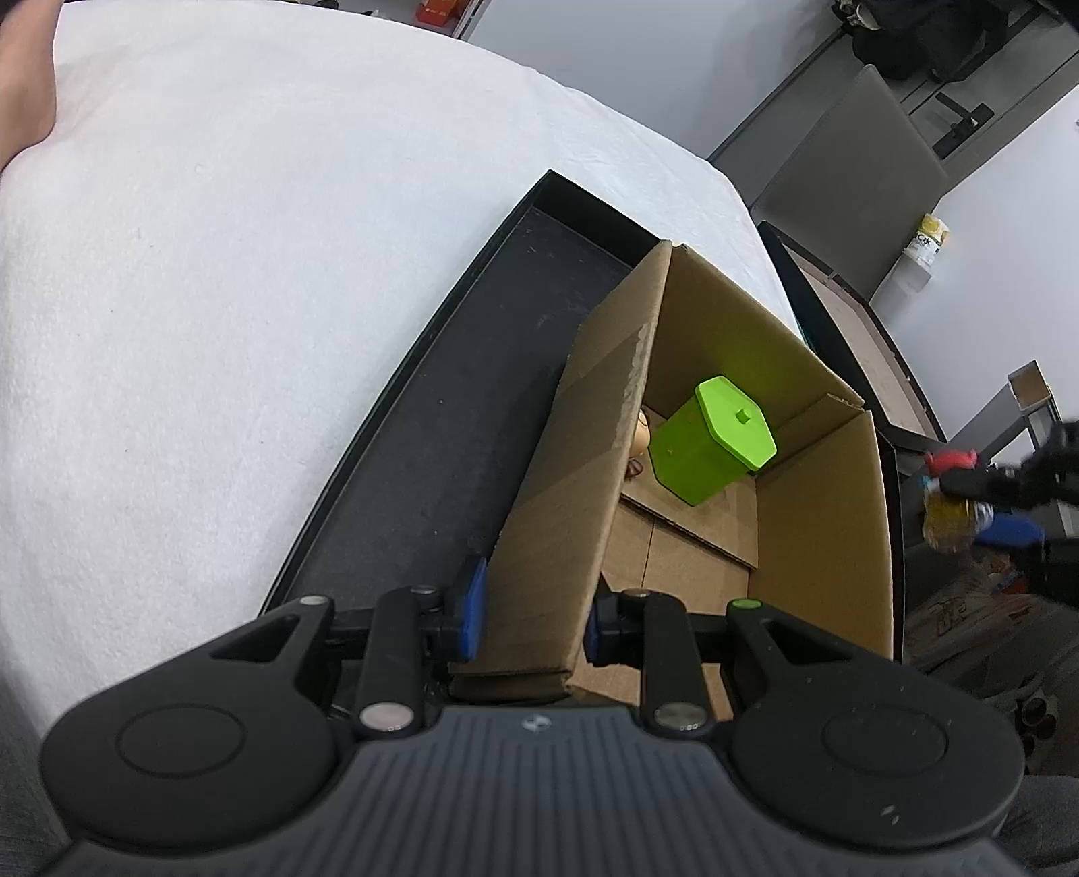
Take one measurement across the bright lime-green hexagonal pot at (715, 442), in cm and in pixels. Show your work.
Physical span ~ 4.7 cm
Edges: (675, 411), (741, 477)
Span in pixels = sqrt((741 - 675)**2 + (477 - 411)**2) = 93 px
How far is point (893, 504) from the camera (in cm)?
36.9
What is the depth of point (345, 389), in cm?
20.7
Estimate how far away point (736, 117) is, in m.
1.275
